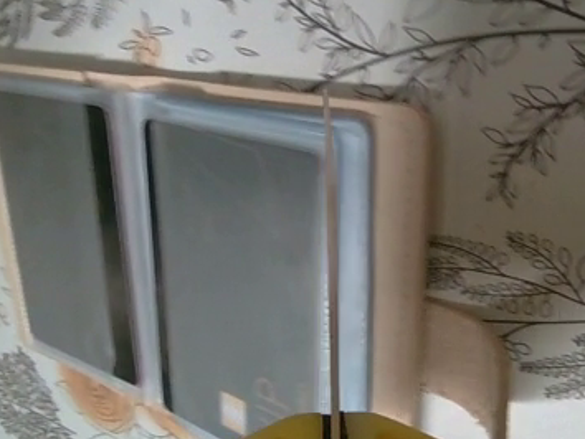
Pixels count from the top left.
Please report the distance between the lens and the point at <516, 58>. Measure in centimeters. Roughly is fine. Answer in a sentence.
The point at <516, 58> has a depth from the camera of 11 centimeters.
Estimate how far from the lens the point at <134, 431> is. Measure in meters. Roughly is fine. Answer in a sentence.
From the lens, the point at <134, 431> is about 0.22 meters away.
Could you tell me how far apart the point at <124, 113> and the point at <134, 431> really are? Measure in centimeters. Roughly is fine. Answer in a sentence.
The distance separating the point at <124, 113> and the point at <134, 431> is roughly 12 centimeters.
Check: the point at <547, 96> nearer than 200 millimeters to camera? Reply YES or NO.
YES.
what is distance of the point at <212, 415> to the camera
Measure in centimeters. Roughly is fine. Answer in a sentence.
In this image, the depth of the point at <212, 415> is roughly 18 centimeters.
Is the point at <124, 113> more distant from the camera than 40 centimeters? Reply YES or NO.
NO.
